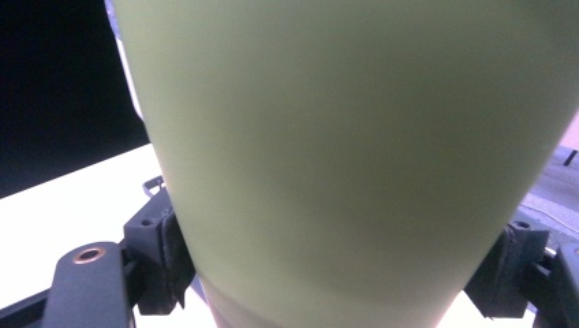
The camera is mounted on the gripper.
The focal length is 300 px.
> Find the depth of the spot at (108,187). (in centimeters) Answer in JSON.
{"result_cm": 41.8}
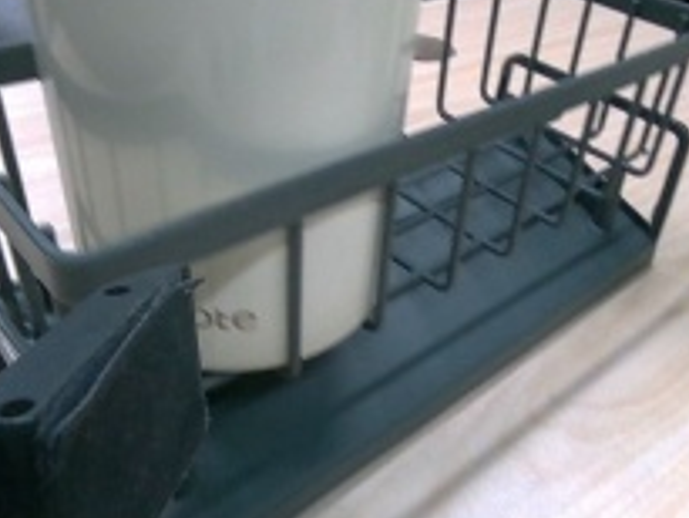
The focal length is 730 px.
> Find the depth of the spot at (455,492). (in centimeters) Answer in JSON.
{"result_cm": 20.5}
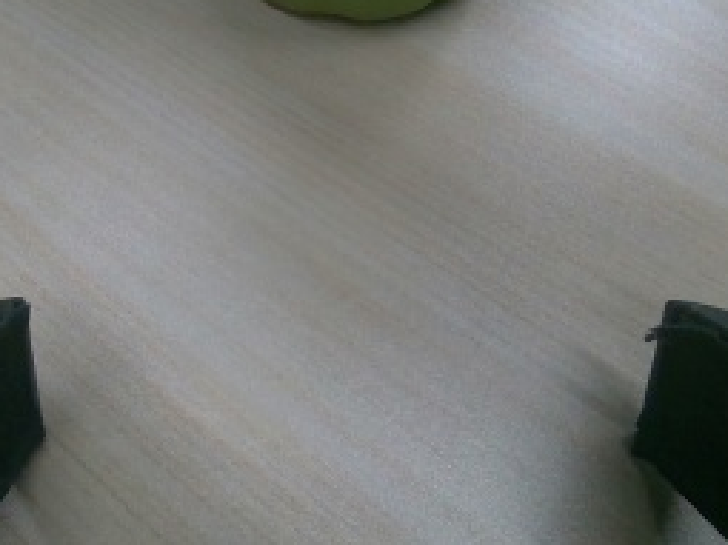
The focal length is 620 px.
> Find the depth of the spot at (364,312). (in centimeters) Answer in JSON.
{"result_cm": 10.6}
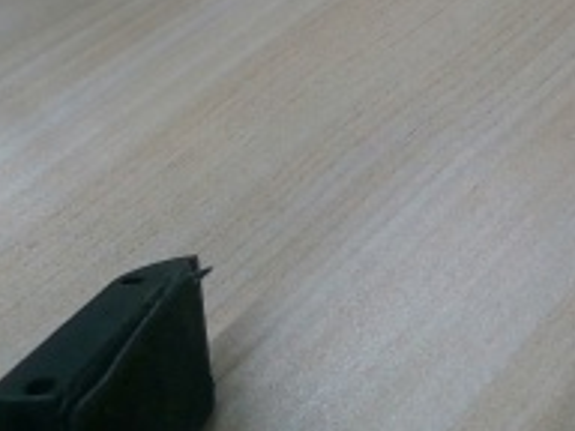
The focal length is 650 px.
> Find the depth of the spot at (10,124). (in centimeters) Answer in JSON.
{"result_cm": 14.2}
